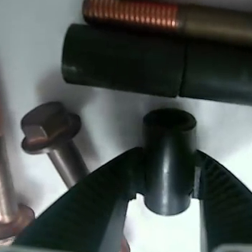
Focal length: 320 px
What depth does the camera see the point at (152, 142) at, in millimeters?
107 mm.

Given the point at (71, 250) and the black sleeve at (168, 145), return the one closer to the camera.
The point at (71, 250).

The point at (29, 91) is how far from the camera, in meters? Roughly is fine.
0.11 m.

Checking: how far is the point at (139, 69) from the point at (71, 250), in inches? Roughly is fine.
2 in.

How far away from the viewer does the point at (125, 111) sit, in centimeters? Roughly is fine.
11 cm.

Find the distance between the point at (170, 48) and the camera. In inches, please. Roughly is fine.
4 in.

